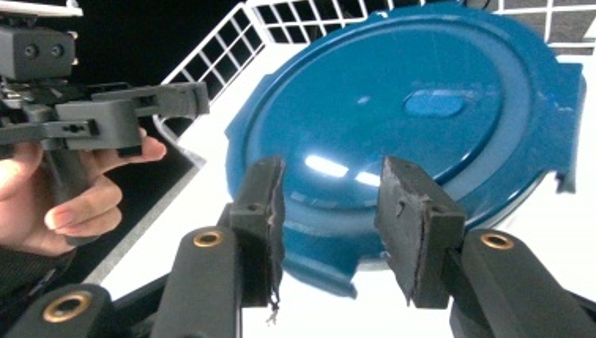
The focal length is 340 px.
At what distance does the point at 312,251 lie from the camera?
109mm

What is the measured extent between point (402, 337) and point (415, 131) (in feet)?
0.903

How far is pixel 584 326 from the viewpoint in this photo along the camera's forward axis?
1.87 inches

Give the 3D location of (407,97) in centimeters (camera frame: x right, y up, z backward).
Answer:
(4.7, 3.1, -14.7)

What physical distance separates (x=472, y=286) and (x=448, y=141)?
0.064 metres

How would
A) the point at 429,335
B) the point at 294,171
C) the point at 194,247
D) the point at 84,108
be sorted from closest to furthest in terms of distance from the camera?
the point at 194,247 < the point at 294,171 < the point at 84,108 < the point at 429,335

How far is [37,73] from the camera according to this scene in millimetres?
235

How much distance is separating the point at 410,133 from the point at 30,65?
0.823 ft

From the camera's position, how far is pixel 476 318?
6.2cm

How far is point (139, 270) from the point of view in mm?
543

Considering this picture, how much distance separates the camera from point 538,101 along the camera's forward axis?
0.352 ft

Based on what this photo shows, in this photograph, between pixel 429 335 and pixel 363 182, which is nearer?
pixel 363 182

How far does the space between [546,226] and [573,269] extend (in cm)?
4.3

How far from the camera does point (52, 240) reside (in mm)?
283

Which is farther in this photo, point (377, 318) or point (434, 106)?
point (377, 318)

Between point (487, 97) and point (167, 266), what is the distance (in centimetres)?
51.1

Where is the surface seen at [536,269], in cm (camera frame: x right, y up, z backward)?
(4.2, -1.7, -5.9)

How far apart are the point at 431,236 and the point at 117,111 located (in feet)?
0.591

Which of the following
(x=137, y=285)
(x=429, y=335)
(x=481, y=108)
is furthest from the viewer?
(x=137, y=285)

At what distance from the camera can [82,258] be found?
130.0cm

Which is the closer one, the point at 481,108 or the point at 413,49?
the point at 481,108

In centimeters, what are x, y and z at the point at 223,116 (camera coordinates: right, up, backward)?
(-7.2, 5.1, -33.1)

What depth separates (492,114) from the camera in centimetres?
11.5
